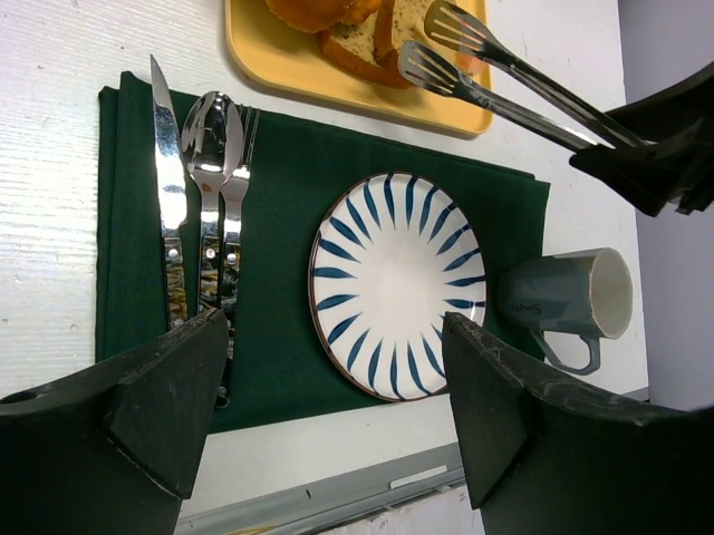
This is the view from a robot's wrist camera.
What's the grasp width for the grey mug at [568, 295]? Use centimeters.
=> I'd estimate 10.6 cm.
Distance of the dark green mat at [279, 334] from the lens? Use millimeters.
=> About 332 mm.
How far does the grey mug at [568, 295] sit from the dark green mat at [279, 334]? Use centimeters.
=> The distance is about 26.2 cm.
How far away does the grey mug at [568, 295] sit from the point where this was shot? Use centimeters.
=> I'd say 39.7 cm.
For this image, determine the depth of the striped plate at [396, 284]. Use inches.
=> Roughly 15.6 in from the viewpoint.
